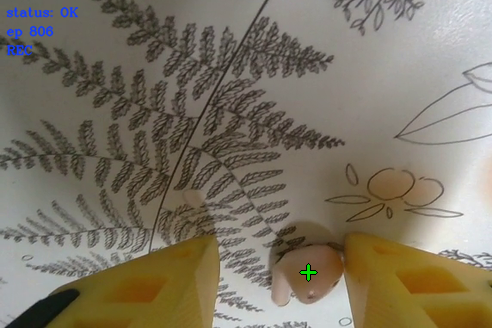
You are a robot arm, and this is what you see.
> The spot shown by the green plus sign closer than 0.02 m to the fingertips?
yep
